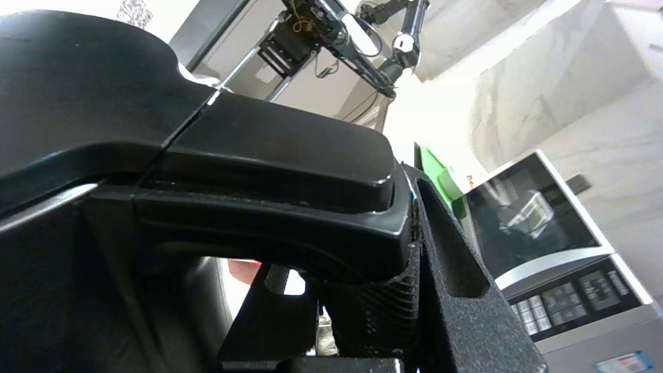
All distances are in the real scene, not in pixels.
Pixel (280, 194) is how far from pixel (554, 243)? A rough figure will do. -> 71 cm
How far is pixel (491, 45) beyond pixel (280, 194) as seen from the camera? A rough figure will do. -> 154 cm
depth check: pixel (277, 181) vs pixel (554, 243), which is farther -> pixel (554, 243)
Find the depth of pixel (127, 80). A rough figure will do. -> 8 cm
Distance of pixel (392, 125) from camera < 200 cm? Yes or no? -> yes
Distance between pixel (392, 125) and pixel (277, 181) please
A rough figure will do. -> 111 cm
